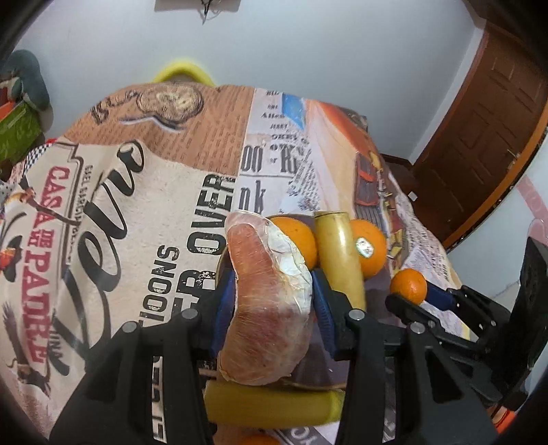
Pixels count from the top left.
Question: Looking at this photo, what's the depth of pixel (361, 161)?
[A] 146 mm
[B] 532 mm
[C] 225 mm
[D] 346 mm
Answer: [D]

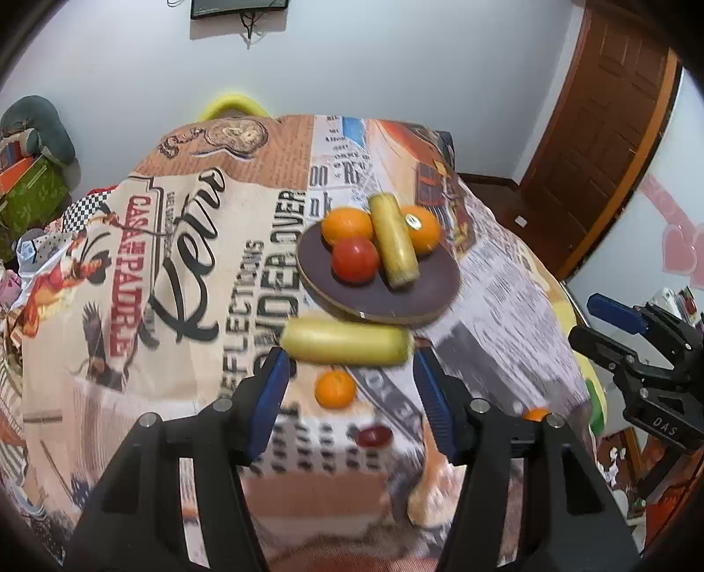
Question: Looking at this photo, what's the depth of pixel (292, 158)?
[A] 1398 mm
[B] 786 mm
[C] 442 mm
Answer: [C]

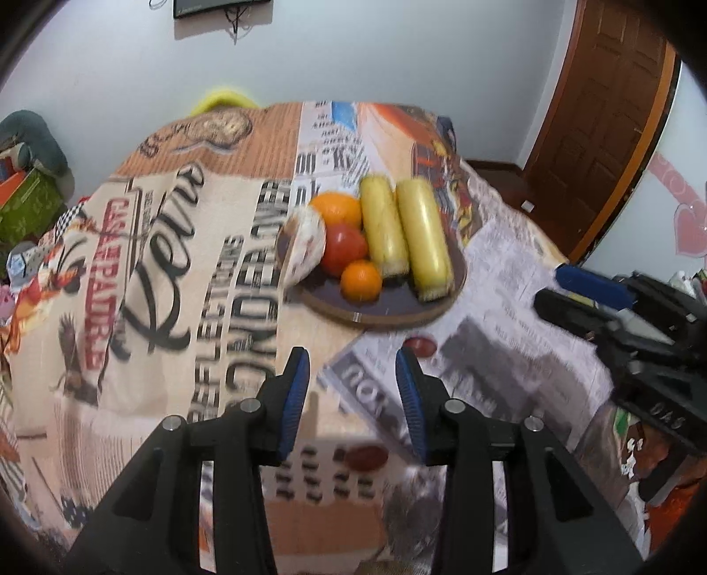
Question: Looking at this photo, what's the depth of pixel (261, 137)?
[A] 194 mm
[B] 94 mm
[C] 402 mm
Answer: [C]

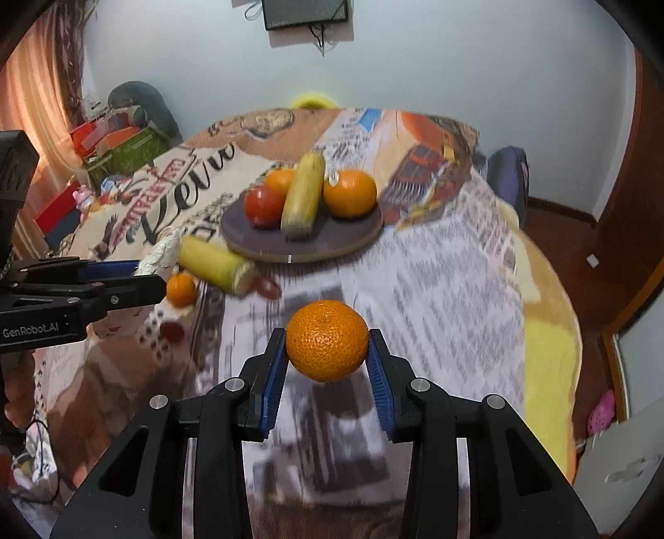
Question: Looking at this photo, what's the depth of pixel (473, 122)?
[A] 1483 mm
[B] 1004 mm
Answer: [B]

